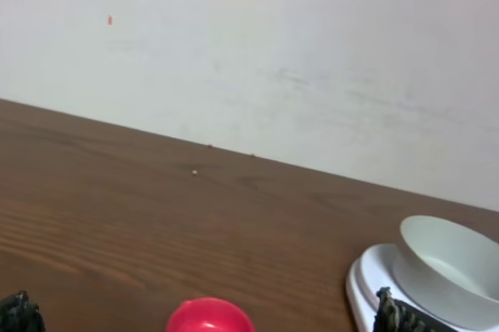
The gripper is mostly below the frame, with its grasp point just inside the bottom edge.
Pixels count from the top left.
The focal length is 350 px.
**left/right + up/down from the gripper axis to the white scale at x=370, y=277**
right 6.0in, down 5.8in

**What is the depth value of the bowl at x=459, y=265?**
about 14.3in

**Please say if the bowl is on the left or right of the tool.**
right

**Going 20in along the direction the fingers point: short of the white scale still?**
nope

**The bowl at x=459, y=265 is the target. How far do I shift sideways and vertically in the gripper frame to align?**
right 10.2in, down 6.0in

